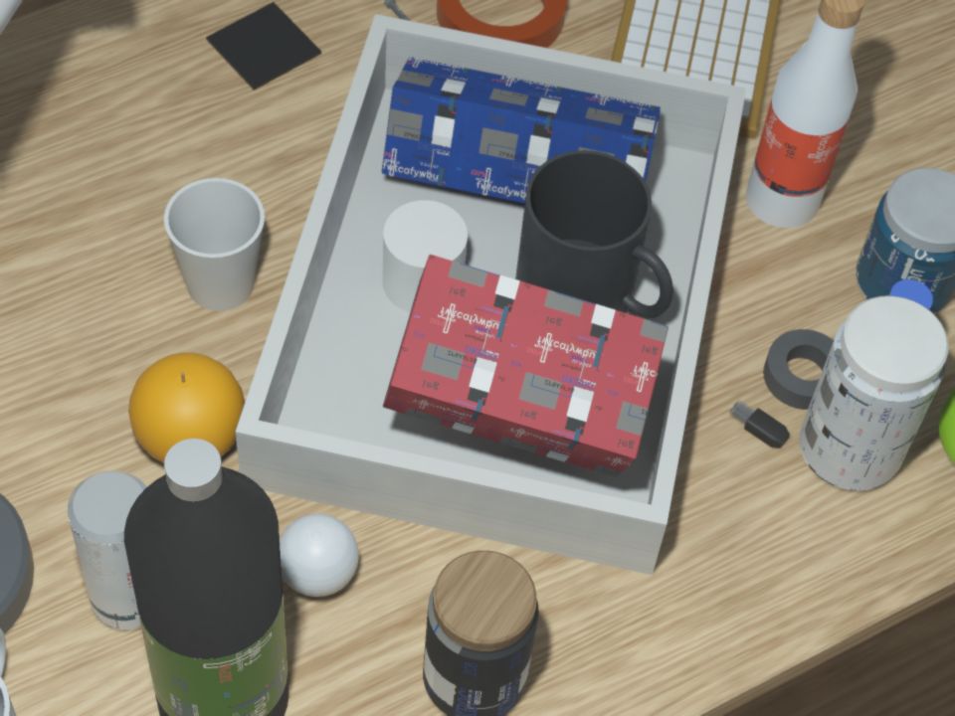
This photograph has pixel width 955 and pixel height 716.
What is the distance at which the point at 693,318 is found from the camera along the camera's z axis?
1.402m

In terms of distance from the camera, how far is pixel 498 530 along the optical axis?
1365 mm

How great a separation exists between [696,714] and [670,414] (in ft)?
0.679

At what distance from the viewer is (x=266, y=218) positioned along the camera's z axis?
152.4 centimetres

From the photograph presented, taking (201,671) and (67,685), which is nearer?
(201,671)

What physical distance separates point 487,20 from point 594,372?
0.458 metres

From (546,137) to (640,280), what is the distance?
0.439ft

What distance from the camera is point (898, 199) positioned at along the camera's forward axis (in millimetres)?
1440

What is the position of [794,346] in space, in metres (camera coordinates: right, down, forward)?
(0.238, -0.009, 1.462)

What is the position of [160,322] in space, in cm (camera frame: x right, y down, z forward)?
(-23.9, -2.7, 146.4)

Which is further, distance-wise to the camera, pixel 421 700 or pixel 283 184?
pixel 283 184

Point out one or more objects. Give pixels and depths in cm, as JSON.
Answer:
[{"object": "tile", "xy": [264, 46], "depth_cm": 161.7}]

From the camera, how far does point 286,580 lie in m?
1.322

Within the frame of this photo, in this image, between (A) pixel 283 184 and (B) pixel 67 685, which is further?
(A) pixel 283 184

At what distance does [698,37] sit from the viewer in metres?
1.633

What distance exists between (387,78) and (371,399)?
30.2 centimetres

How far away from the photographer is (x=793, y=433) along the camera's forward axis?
4.732 feet

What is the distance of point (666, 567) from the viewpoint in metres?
1.375
